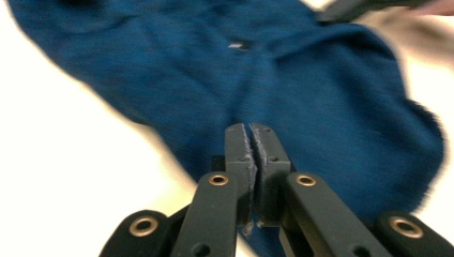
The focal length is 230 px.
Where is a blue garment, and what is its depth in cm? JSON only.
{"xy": [200, 65], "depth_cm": 17.7}
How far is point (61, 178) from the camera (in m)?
0.135
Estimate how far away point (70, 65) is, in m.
0.160
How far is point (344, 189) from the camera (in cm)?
16.0
